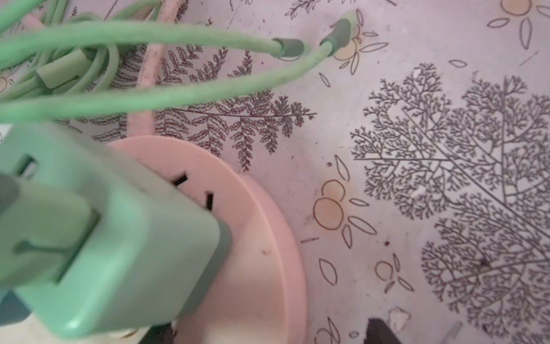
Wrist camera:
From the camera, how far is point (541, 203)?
Roughly 111 mm.

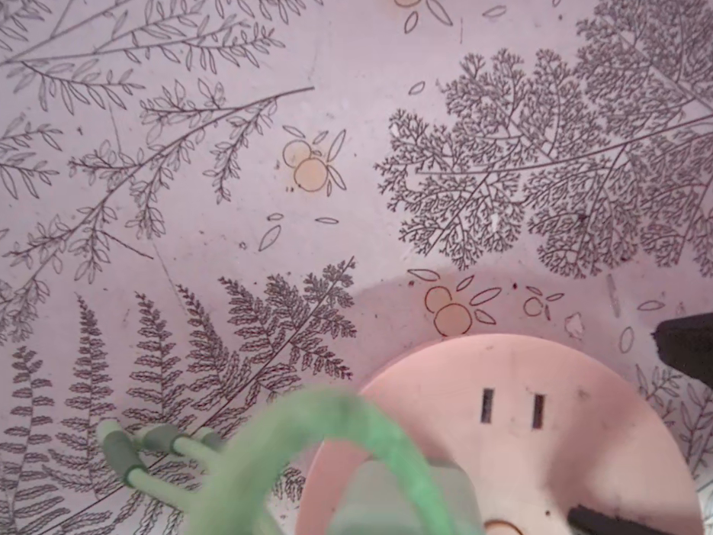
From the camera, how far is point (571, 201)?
Roughly 152 mm.

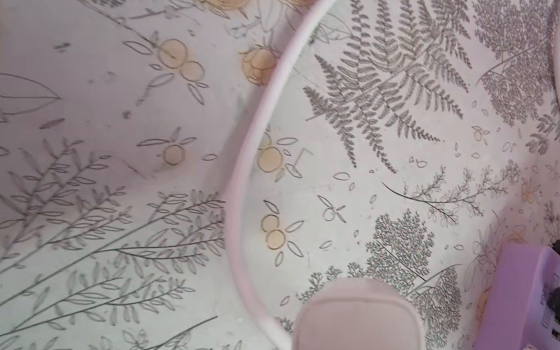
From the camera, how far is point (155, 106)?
Roughly 173 mm.

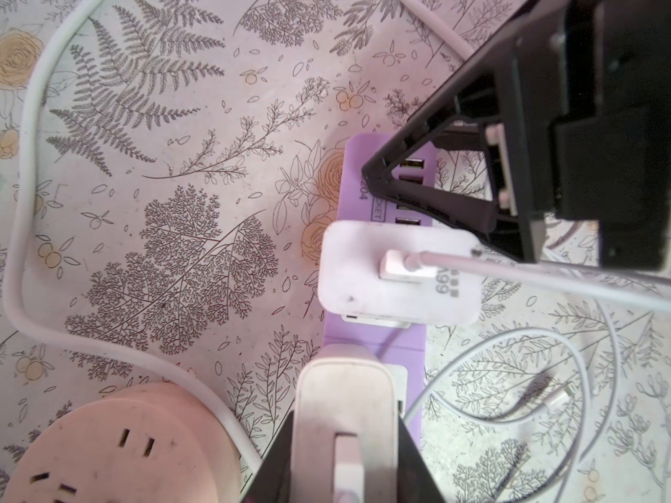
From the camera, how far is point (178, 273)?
Roughly 173 mm.

